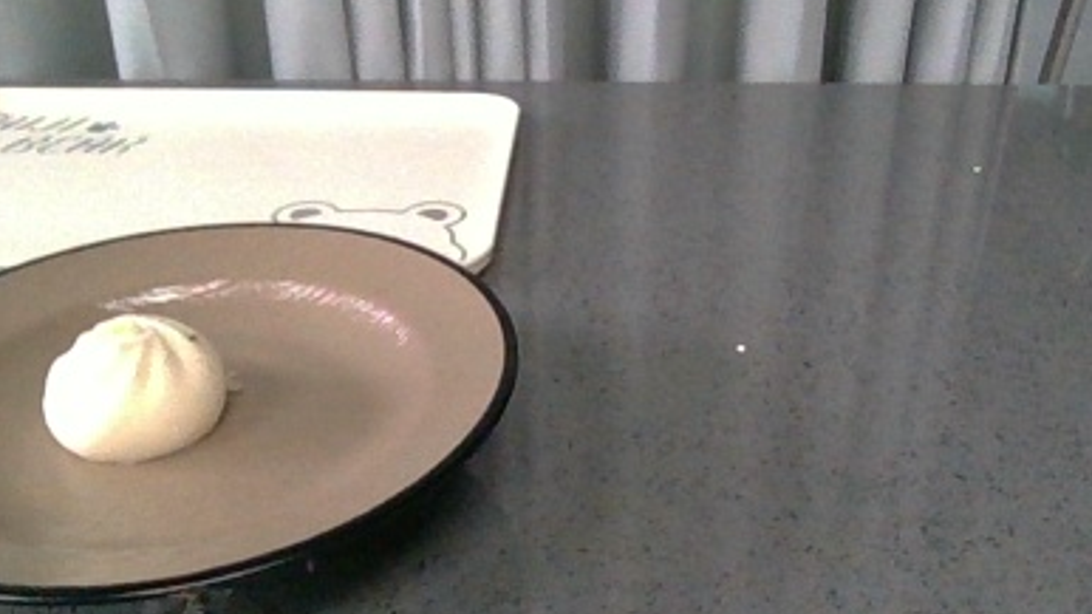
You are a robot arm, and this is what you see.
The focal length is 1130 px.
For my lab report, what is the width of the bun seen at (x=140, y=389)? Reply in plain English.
Probably around 2.2 inches.
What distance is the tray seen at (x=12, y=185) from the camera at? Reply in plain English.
It's about 24.9 inches away.
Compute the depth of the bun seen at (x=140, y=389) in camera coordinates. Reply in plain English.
About 14.1 inches from the camera.
